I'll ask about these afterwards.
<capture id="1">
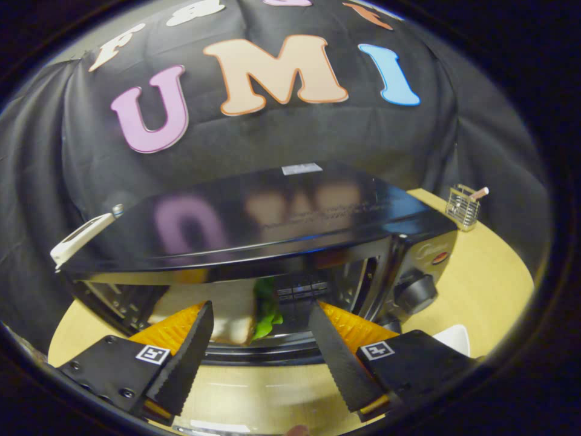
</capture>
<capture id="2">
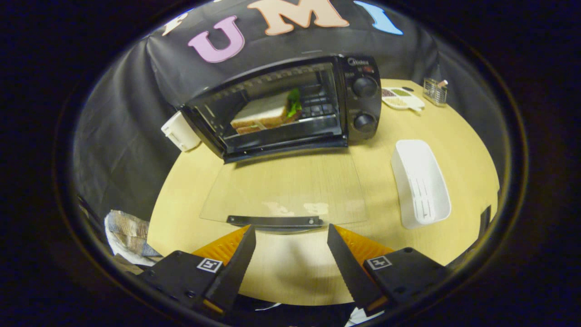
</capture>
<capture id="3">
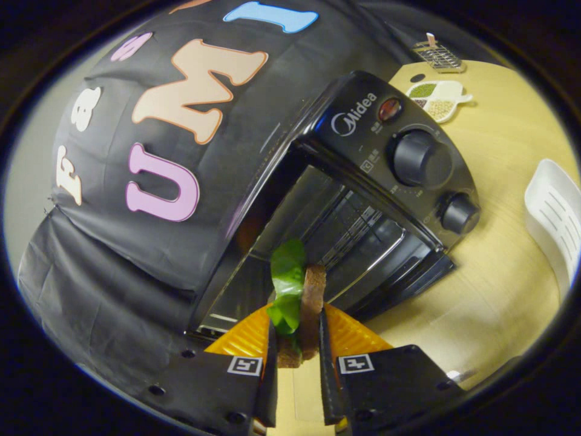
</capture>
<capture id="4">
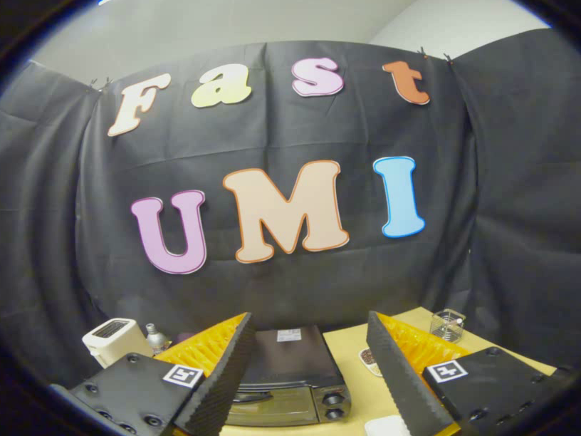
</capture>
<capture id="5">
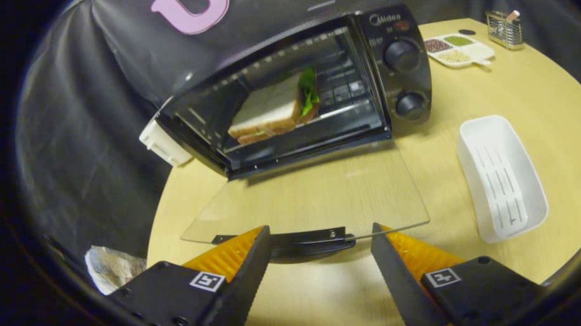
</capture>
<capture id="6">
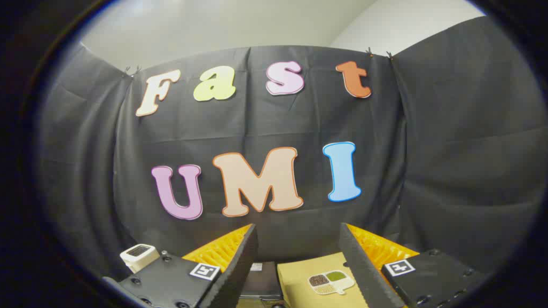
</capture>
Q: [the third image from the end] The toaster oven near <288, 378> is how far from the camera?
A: 10.9 inches from the camera.
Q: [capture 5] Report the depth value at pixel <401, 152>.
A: It's roughly 10.2 inches from the lens.
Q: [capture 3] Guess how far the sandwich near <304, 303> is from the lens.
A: Looks like 4.5 inches.
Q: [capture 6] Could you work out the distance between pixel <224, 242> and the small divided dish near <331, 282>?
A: approx 26.2 inches
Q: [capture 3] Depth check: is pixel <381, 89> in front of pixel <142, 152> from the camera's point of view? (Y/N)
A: Y
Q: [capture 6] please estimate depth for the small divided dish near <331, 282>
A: Roughly 18.8 inches from the viewpoint.
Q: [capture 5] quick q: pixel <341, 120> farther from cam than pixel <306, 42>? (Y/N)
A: Y
